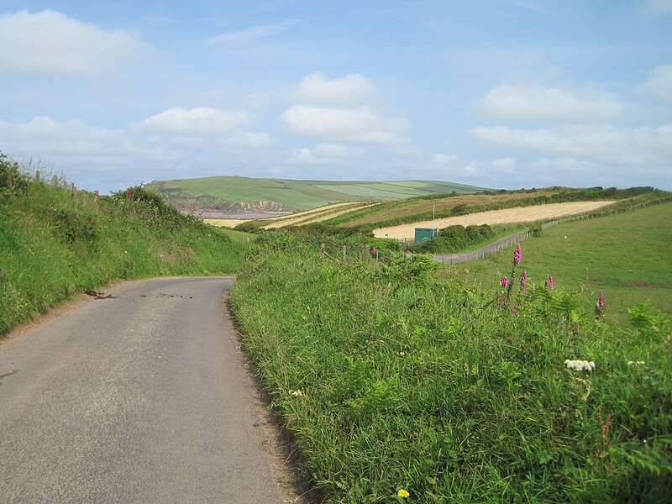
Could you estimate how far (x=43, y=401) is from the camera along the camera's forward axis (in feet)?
20.6

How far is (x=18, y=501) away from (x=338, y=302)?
18.1 feet

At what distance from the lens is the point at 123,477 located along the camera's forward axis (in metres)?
4.65

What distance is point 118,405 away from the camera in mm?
6270

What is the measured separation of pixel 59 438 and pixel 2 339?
466 centimetres

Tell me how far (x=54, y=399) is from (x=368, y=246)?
66.1 ft

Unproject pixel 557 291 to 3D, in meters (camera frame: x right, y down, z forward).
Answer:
(2.14, 0.38, 5.73)

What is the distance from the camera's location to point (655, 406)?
345 centimetres

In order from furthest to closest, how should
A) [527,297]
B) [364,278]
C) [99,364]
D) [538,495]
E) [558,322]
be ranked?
[364,278] → [99,364] → [527,297] → [558,322] → [538,495]

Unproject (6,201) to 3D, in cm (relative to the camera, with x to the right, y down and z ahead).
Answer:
(-778, -120, 1400)

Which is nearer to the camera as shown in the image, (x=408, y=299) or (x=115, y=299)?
(x=408, y=299)

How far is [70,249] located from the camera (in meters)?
15.9

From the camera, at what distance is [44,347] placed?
871cm

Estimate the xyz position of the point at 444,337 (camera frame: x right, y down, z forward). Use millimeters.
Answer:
(1098, 861, 5988)

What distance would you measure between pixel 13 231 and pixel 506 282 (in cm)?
1029

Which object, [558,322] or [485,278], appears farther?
[485,278]

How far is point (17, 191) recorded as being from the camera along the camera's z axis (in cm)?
1488

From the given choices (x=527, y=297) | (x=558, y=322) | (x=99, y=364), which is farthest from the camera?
(x=99, y=364)

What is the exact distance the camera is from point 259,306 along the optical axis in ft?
36.9

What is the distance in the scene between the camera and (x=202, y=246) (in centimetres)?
3328

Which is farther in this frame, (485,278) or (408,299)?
(485,278)

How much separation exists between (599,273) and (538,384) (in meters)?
33.8

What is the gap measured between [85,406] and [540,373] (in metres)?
4.53
